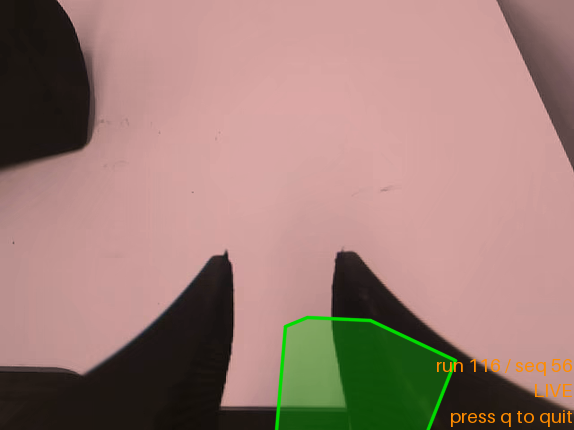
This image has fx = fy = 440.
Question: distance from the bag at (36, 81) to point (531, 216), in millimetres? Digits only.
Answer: 421

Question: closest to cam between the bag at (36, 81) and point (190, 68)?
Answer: bag at (36, 81)

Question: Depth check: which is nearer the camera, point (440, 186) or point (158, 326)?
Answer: point (158, 326)

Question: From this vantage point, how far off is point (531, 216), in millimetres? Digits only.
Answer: 372

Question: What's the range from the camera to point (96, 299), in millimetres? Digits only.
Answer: 342

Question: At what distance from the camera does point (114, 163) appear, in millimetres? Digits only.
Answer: 410

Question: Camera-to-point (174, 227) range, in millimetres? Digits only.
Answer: 373

